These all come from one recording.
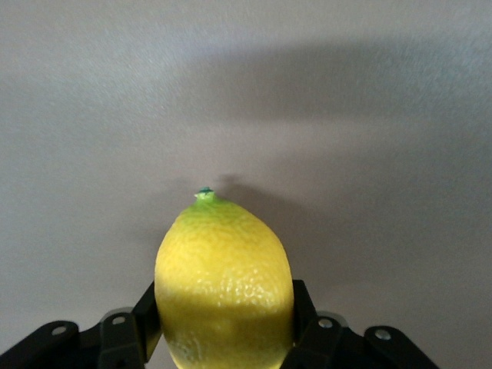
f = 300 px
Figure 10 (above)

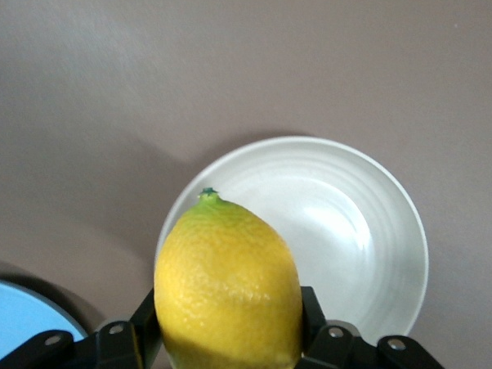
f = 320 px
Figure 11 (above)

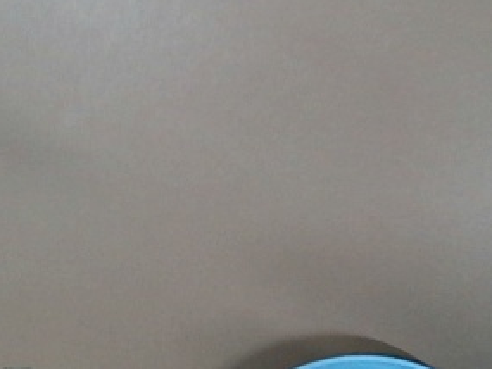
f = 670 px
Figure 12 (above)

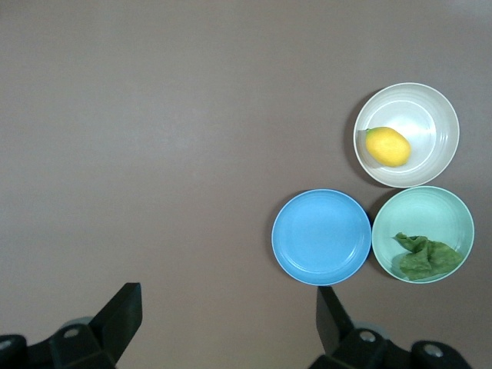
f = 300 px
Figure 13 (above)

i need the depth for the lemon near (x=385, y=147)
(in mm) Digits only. 538
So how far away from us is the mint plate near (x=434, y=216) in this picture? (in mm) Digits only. 592
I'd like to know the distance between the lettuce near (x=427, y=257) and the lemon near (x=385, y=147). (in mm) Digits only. 242
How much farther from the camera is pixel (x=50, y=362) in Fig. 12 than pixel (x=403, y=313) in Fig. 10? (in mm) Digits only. 227
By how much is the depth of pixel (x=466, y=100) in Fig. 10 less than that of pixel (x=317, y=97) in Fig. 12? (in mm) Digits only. 248
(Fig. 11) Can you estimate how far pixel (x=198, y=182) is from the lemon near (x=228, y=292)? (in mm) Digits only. 110
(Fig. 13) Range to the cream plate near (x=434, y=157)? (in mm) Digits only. 575
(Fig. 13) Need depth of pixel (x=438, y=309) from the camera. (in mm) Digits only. 622
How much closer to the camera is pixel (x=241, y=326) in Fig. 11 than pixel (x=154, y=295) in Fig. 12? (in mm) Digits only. 289
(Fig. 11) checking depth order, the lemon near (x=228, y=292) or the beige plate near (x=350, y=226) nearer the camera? lemon
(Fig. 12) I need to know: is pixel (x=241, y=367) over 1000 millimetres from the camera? no
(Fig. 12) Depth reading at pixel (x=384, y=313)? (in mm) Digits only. 399
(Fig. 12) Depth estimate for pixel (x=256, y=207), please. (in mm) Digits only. 394
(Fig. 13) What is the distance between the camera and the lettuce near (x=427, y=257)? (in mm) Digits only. 587
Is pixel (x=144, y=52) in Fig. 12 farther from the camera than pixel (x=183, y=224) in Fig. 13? no
